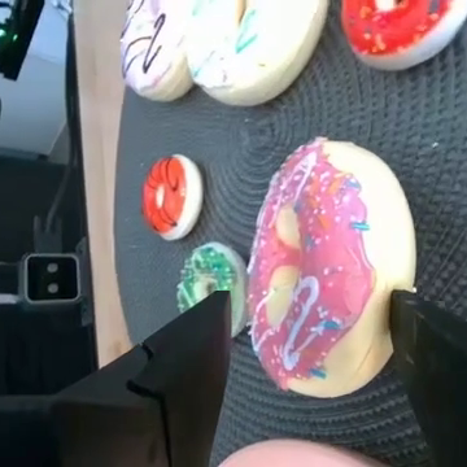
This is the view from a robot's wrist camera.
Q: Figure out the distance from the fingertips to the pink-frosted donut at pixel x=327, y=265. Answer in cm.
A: 1.2 centimeters
